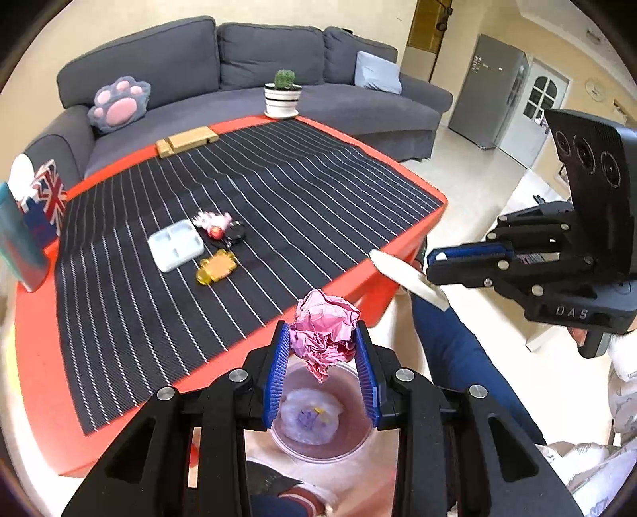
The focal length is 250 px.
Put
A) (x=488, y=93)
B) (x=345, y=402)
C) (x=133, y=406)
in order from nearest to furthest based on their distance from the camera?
(x=133, y=406), (x=345, y=402), (x=488, y=93)

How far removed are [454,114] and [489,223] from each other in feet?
7.859

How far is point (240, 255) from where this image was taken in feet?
0.826

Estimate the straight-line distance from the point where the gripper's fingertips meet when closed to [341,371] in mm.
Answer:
388

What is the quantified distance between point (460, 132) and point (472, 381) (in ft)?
11.705

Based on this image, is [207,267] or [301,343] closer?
[301,343]

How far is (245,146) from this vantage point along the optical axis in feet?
1.368

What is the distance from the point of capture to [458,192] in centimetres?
144.0

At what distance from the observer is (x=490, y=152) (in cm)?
257.1

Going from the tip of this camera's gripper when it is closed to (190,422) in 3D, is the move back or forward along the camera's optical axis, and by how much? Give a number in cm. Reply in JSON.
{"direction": "back", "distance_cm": 6.9}

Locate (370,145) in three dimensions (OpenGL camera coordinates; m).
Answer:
(0.262, 0.660, -1.173)

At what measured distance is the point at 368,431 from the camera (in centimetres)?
38.3

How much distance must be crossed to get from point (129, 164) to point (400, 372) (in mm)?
563

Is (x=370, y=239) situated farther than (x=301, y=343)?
Yes

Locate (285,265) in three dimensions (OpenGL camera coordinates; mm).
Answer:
(-37, 4, -251)

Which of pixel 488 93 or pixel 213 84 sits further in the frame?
pixel 488 93

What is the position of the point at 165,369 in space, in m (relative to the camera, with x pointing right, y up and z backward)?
(-0.131, -0.085, -0.165)

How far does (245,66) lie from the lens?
33.78 inches

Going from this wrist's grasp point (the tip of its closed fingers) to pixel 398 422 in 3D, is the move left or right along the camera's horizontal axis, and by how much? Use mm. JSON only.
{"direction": "right", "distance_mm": 25}

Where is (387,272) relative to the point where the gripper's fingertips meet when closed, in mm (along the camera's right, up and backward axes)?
(37, 33, -2)

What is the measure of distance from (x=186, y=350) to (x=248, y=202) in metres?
0.204

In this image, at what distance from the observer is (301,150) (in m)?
0.426

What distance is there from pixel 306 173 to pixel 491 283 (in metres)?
0.325

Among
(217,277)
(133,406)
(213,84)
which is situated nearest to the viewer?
(133,406)

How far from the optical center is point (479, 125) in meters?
2.408

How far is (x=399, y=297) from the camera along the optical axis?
0.821 m

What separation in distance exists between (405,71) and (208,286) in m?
3.974
